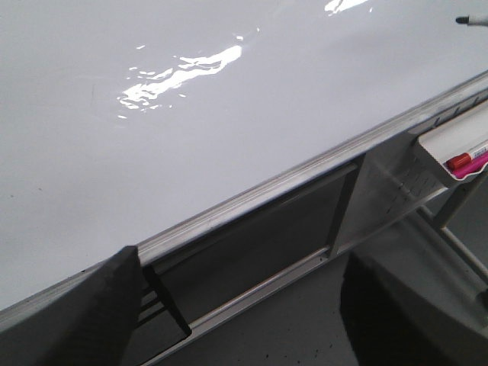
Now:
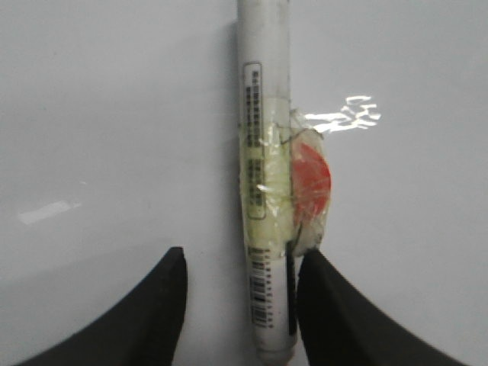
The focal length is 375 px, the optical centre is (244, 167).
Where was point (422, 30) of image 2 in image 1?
[159, 31]
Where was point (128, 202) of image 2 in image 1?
[26, 127]
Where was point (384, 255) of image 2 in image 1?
[162, 137]
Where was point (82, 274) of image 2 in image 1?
[9, 166]
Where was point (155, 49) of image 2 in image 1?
[25, 50]
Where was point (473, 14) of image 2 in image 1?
[182, 21]
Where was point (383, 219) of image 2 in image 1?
[159, 121]
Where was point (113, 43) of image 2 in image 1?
[2, 49]
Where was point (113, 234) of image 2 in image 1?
[22, 144]
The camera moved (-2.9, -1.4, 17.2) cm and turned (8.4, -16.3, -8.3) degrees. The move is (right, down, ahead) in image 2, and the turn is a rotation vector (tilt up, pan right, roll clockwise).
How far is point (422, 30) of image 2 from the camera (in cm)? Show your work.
Match in image 1: (159, 31)
Lens distortion: small
Without the rotation = (159, 31) rotated by (-8.4, 16.3, 8.3) degrees = (284, 90)
Disparity in x = 284 - 422 = -138 px
Pixels from centre = 284 - 244 = 40 px
Depth = (focal length · move right - pixels from centre · move ahead) / disparity = (375 · (-2.9) - 40 · 17.2) / (-138) = (-1087.5 - 688) / (-138) = -1775.5 / (-138) = 12.9 cm
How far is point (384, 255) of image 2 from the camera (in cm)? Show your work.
Match in image 1: (162, 137)
Lens distortion: small
Without the rotation = (162, 137) rotated by (-8.4, 16.3, 8.3) degrees = (271, 189)
Disparity in x = 271 - 384 = -113 px
Pixels from centre = 271 - 244 = 27 px
Depth = (focal length · move right - pixels from centre · move ahead) / disparity = (375 · (-2.9) - 27 · 17.2) / (-113) = (-1087.5 - 464.4) / (-113) = -1551.9 / (-113) = 13.7 cm
